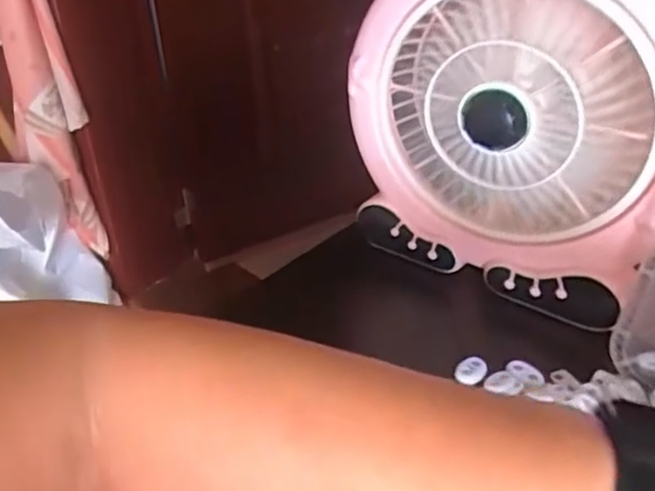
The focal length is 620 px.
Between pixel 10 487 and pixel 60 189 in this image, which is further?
pixel 60 189

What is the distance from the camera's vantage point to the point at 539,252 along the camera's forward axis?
46.9 cm

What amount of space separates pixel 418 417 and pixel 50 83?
3.944 ft

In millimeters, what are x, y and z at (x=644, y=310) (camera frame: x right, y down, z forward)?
(187, 36, 417)

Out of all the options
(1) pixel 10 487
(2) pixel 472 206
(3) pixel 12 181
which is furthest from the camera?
(3) pixel 12 181

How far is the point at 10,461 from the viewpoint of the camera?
0.668 ft

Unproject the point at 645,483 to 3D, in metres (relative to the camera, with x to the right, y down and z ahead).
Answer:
(0.090, 0.067, 0.207)

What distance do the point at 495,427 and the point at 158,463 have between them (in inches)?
4.57

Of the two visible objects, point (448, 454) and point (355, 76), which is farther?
point (355, 76)

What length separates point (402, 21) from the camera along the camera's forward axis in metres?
0.441

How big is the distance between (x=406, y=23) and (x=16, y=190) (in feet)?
3.090

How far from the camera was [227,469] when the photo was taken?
22.4 cm

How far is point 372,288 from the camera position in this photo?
0.538 m

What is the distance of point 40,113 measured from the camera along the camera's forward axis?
122.8 centimetres

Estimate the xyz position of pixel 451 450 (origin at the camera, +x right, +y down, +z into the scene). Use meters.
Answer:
(0.039, 0.066, 0.223)

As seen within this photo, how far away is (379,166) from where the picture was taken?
0.520m

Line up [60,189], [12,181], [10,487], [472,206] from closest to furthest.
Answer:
[10,487] < [472,206] < [12,181] < [60,189]

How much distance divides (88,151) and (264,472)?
4.012 ft

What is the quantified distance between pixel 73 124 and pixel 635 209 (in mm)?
1125

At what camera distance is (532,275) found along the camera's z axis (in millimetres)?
463

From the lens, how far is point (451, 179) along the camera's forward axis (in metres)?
0.523

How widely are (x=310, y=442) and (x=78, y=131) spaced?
1200 mm

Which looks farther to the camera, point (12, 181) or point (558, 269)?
point (12, 181)
